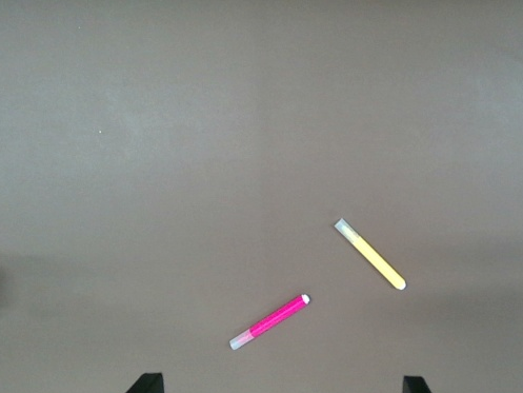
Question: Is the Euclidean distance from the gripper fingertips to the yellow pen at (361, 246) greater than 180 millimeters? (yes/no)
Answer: Yes.

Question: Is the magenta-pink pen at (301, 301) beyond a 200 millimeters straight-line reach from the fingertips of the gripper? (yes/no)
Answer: Yes.

